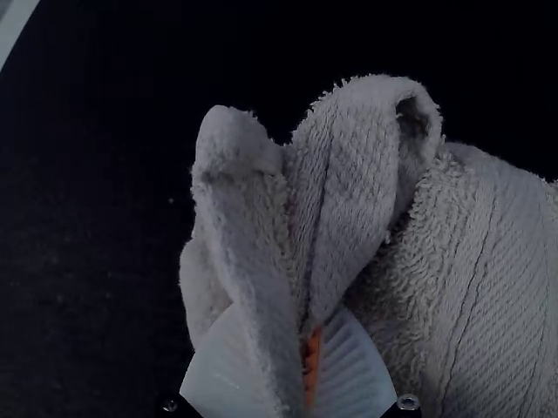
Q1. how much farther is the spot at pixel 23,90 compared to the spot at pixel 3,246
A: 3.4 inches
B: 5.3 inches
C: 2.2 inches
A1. C: 2.2 inches

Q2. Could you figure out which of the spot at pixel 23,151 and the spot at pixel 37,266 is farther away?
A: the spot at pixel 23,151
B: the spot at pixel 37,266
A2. A: the spot at pixel 23,151

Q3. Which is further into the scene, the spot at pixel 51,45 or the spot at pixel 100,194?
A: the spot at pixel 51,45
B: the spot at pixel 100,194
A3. A: the spot at pixel 51,45

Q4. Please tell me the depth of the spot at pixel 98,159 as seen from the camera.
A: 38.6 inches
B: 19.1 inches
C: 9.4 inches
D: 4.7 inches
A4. C: 9.4 inches

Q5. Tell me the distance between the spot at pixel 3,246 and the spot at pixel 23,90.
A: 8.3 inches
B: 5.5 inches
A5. B: 5.5 inches

